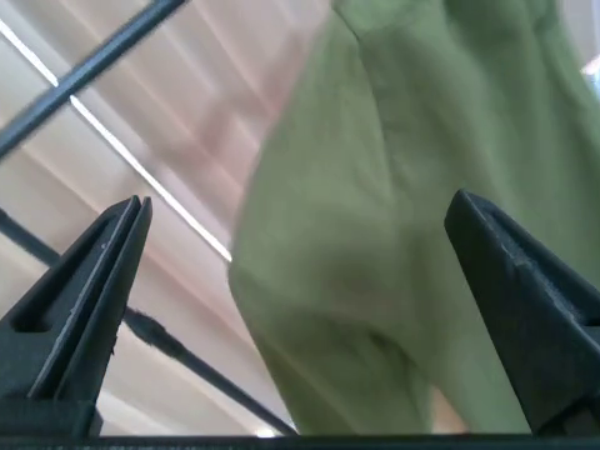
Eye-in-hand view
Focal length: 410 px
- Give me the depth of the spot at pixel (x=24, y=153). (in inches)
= 25
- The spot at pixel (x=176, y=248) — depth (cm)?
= 80
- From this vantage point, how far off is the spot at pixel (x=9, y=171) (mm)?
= 625
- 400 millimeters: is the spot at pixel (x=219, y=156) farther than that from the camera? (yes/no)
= Yes.
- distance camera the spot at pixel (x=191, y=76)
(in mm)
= 679
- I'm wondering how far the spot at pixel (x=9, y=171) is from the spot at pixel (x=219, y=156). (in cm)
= 36
